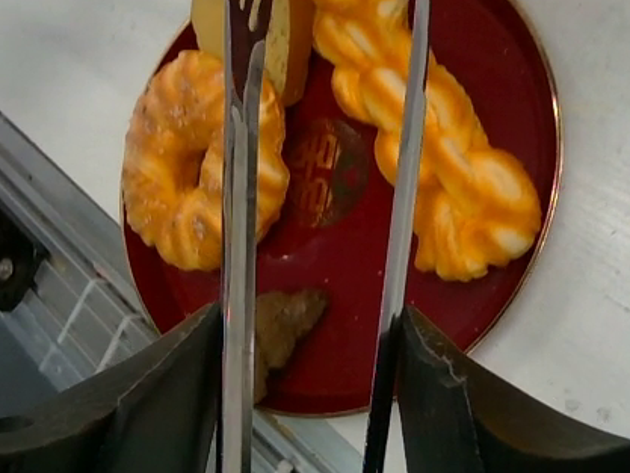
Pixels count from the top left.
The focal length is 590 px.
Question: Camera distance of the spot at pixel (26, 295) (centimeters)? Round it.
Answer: 52

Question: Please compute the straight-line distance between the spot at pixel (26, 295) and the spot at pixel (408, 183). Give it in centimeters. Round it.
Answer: 47

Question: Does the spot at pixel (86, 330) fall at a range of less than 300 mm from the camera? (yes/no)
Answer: no

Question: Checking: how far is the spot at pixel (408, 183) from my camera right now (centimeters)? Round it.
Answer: 14

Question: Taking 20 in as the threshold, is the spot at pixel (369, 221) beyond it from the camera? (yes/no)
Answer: no

